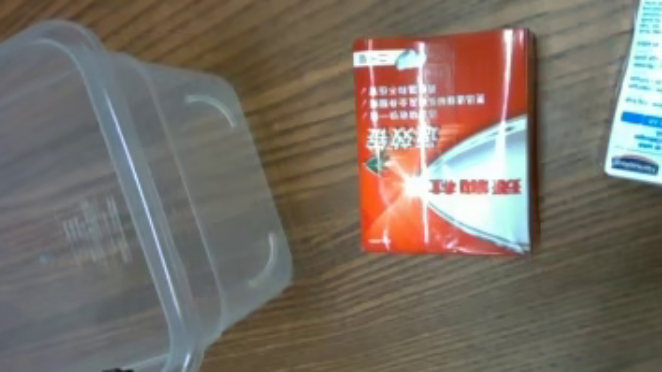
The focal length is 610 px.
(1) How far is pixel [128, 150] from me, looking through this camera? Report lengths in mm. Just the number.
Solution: 210
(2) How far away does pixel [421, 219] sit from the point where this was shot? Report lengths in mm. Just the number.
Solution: 241
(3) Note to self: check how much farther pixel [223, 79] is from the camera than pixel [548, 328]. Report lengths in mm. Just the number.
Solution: 53
